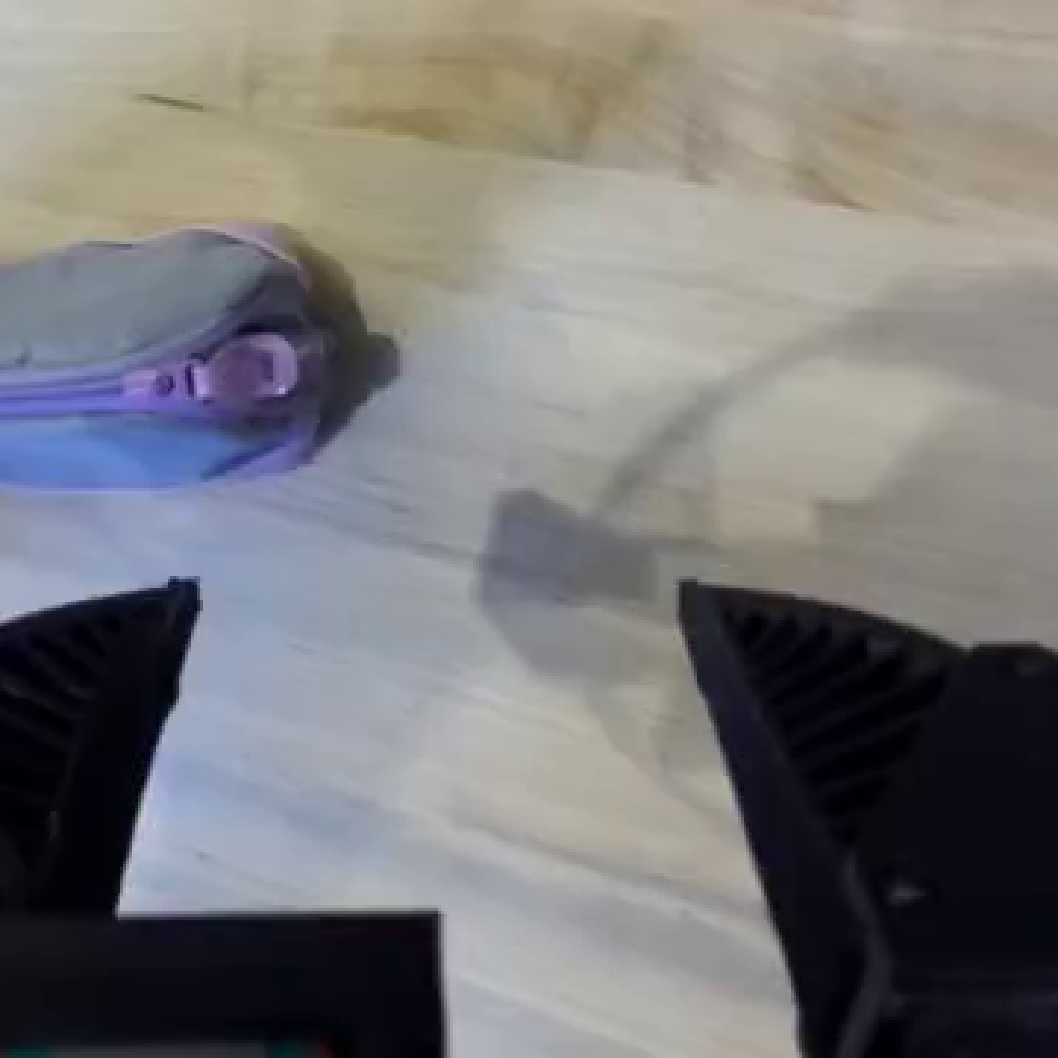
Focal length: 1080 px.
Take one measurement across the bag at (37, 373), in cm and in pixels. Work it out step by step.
Real size ≈ 7.3 cm
Opposite edges: (23, 261), (53, 488)
Apparent size = √((53 − 23)² + (488 − 261)²) = 229 px
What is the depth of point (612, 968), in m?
0.367
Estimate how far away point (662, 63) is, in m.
0.331
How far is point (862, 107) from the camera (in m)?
0.315
